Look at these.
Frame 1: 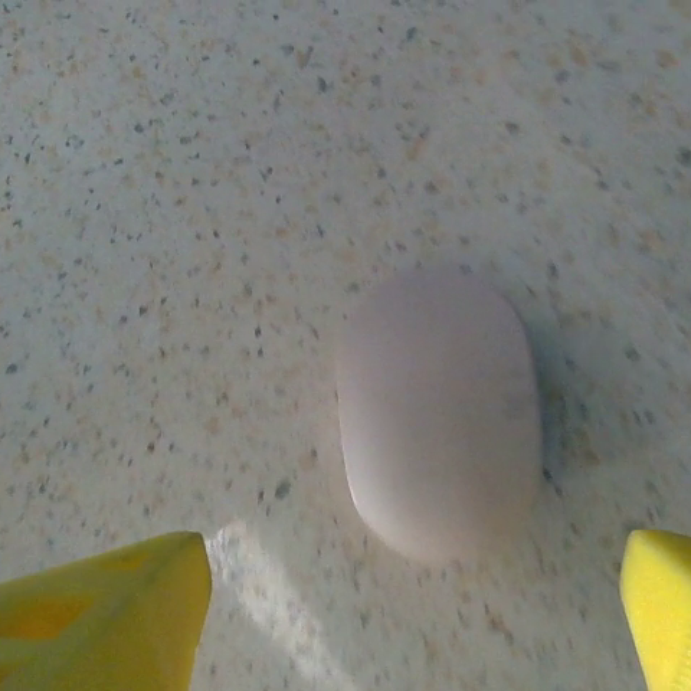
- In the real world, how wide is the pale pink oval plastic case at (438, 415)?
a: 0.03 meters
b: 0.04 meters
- b
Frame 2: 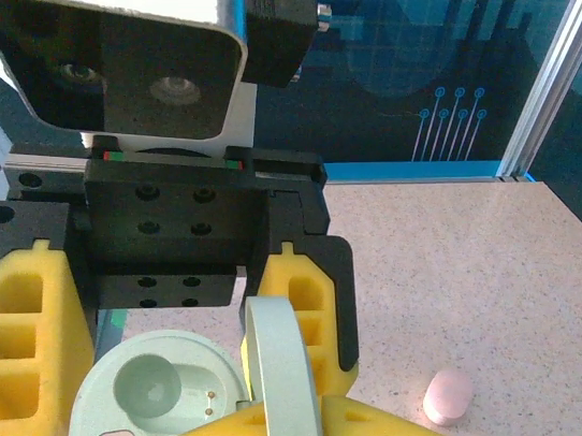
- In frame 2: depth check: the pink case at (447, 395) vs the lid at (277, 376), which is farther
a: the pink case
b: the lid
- a
